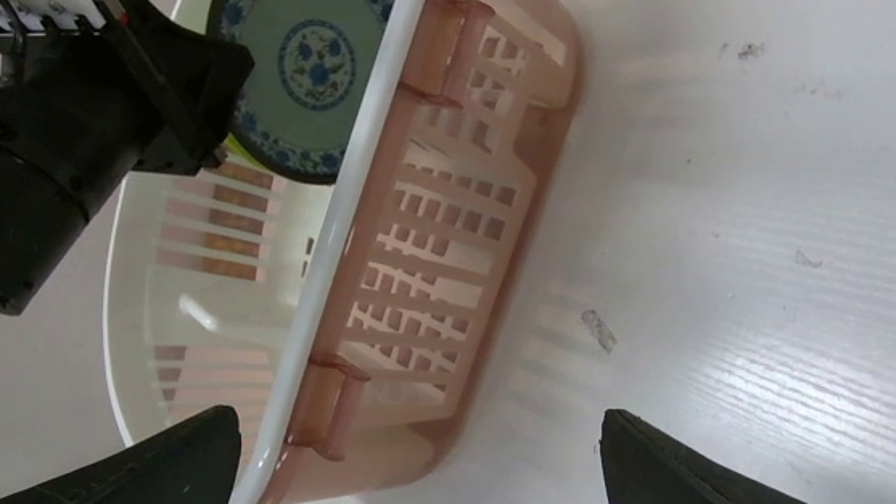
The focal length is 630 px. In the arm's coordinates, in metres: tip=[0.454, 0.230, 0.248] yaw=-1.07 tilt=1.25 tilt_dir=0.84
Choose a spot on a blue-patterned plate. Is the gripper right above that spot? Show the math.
Blue-patterned plate: at (308, 15)
Going straight down, the gripper lands at: (759, 459)
Error right in the picture ≈ -0.178 m
Error up in the picture ≈ 0.266 m
Picture right, in the arm's axes = (cos(yaw), sin(yaw)) = (cos(-1.07), sin(-1.07)) = (0.480, -0.877)
Picture up, in the arm's axes = (-sin(yaw), cos(yaw)) = (0.877, 0.480)
Move = error right * picture right + error up * picture up = -0.178 * (0.480, -0.877) + 0.266 * (0.877, 0.480) = (0.148, 0.284) m
Target = tip + move = (0.454, 0.230) + (0.148, 0.284) = (0.602, 0.514) m
Length of the move = sqrt(0.148^2 + 0.284^2) = 0.320 m
Lined up (within 0.02 m)? 0.320 >= 0.02, so no
